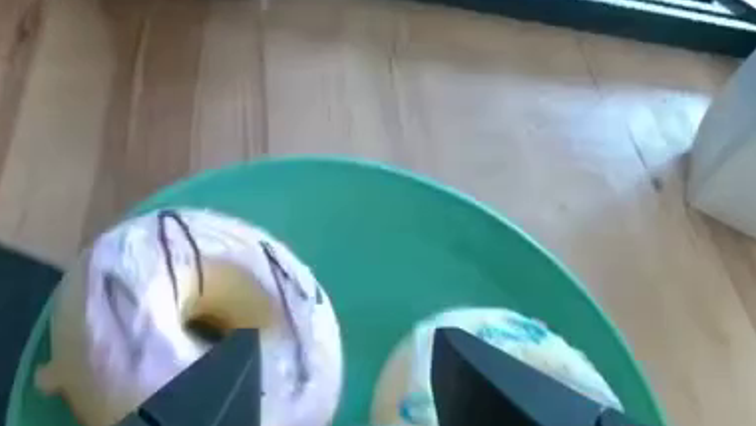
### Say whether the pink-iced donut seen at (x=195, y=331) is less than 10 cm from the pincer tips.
yep

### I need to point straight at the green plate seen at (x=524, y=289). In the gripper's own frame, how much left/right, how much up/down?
right by 2.8 in; down by 1.6 in

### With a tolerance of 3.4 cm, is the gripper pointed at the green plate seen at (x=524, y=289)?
nope

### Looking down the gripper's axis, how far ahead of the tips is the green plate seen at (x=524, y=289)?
4.5 in

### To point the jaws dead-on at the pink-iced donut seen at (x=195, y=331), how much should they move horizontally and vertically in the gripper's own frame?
left by 1.5 in; down by 1.1 in

